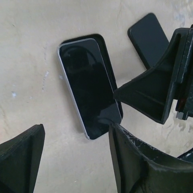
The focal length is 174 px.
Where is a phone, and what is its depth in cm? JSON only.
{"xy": [90, 86], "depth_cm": 27.0}
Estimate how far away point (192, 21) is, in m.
0.36
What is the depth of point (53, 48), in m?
0.25
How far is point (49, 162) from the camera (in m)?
0.26
